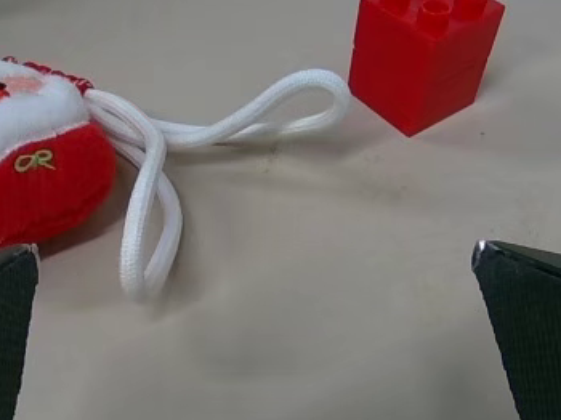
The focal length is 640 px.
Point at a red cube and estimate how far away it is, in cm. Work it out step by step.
Pixel: (427, 26)
Opposite edges: (356, 26), (482, 68)
Size in the image = √((482 − 356)² + (68 − 26)²) = 133 px
True size ≈ 3.9 cm
Distance from the camera = focal length × true size / size in the image = 640 × 3.9 / 133 = 18.8 cm
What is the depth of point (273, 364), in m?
0.141
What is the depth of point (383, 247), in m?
0.164
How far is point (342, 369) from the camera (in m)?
0.138
